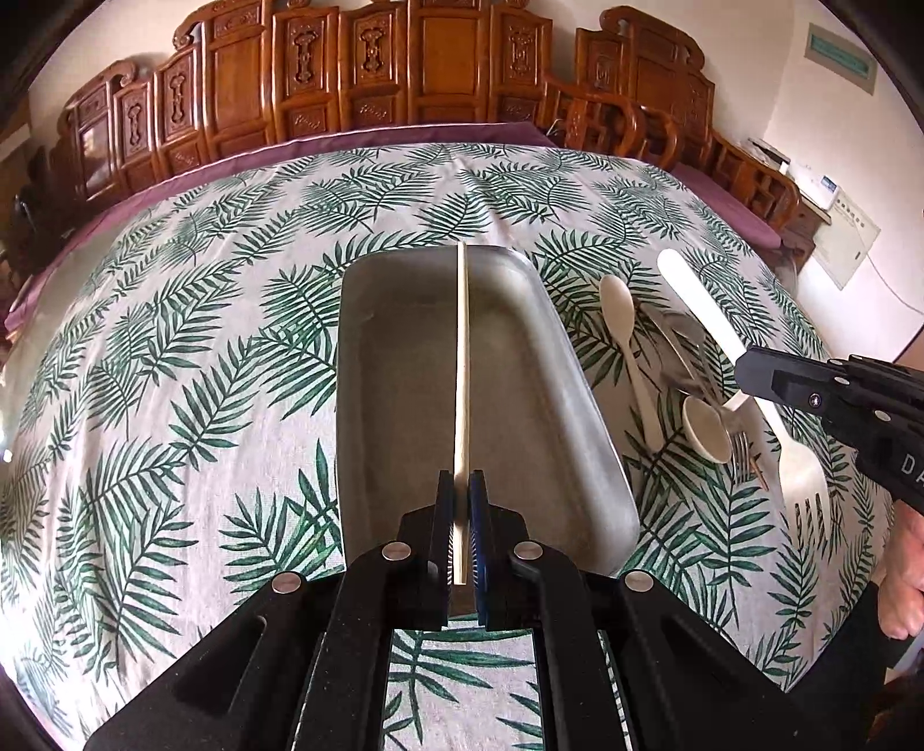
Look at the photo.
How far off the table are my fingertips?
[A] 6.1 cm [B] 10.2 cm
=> A
